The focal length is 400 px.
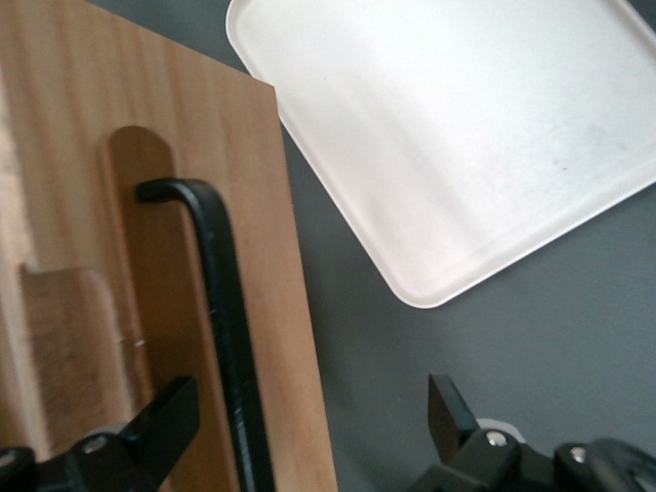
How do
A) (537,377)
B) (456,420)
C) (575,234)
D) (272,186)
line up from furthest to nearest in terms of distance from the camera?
(537,377) → (575,234) → (272,186) → (456,420)

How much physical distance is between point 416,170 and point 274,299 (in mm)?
202

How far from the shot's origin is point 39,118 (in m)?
0.13

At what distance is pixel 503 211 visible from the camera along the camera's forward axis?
0.34m

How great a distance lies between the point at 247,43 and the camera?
426mm

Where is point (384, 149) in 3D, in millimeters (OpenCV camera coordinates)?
(49, -92, 374)

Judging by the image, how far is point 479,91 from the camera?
0.33m

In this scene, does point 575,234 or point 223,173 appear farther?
point 575,234

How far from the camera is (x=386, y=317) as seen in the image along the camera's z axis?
400 mm

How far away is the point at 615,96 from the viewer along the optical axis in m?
0.29

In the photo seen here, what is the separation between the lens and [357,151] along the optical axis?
387 millimetres

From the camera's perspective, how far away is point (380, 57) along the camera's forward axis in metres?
0.36

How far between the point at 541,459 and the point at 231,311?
0.11 meters

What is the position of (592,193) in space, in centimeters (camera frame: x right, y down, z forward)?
(20.3, -4.2, 30.5)

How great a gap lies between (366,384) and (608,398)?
217 millimetres

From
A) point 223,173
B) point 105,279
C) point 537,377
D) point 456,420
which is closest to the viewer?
point 456,420

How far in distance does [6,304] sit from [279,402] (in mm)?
138

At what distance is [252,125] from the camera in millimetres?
235

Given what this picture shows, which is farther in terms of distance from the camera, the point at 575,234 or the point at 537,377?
the point at 537,377

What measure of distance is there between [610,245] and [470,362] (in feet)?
0.50

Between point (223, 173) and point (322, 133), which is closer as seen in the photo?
point (223, 173)

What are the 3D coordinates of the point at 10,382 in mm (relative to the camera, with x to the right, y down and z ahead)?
(-136, 58, 165)

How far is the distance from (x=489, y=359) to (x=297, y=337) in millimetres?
208
